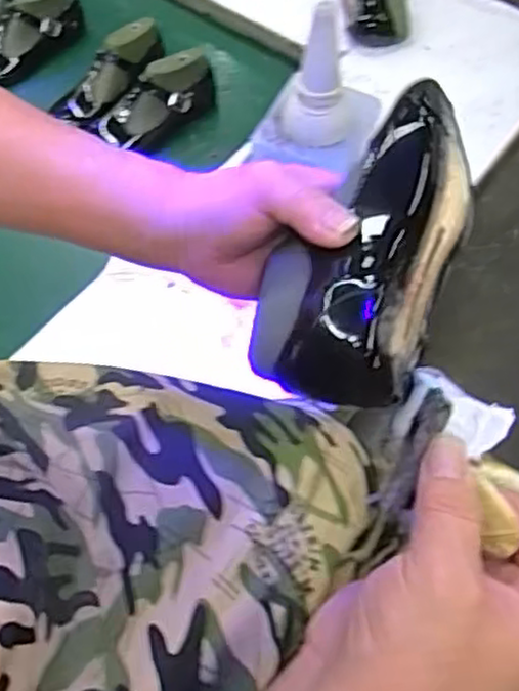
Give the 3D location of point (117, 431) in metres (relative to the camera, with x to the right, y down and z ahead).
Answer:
(-0.104, 0.059, 0.544)

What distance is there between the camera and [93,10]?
104.0 cm

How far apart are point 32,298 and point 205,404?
34.5cm

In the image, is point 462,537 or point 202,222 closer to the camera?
point 462,537

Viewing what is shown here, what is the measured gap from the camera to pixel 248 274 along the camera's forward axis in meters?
0.42

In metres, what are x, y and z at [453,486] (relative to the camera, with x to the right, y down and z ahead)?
(0.080, 0.056, 0.321)

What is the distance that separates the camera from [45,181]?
0.39m

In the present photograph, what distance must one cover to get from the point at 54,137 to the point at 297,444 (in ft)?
1.02

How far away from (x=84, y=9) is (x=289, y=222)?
86.3cm

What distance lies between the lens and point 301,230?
368mm

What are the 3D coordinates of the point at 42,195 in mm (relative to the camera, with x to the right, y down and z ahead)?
(-122, -85, 392)

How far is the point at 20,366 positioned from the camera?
0.61m

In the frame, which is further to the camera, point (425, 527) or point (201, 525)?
point (201, 525)

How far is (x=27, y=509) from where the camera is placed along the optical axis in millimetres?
455

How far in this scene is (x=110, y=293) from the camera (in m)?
0.75

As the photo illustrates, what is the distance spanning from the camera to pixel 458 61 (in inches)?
35.56

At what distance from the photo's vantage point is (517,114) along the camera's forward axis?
87.0cm

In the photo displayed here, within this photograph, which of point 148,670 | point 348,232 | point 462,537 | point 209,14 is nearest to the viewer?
point 462,537

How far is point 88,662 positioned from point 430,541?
0.27 meters

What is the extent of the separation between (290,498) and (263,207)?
0.885 ft

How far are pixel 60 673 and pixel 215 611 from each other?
112mm

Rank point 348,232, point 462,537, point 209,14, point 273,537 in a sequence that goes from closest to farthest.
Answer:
point 462,537 → point 348,232 → point 273,537 → point 209,14
